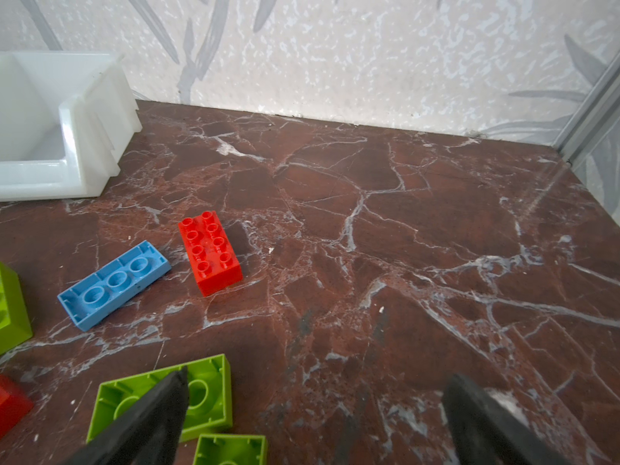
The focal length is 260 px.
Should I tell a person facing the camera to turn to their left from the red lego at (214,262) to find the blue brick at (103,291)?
no
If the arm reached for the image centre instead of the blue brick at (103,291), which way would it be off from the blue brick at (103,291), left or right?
right
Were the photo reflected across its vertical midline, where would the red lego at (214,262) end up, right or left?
right
